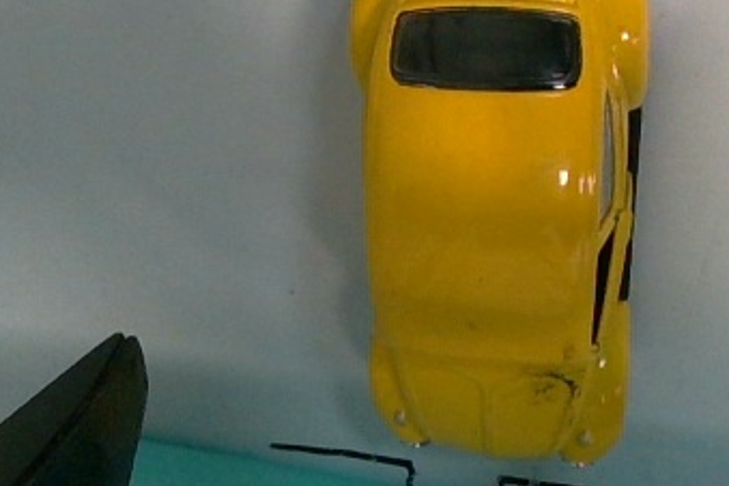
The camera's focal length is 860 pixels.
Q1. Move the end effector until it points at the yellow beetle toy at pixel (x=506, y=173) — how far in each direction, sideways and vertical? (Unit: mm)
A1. right: 5 mm; up: 12 mm

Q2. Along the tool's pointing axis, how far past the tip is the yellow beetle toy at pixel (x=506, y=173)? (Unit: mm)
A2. 18 mm

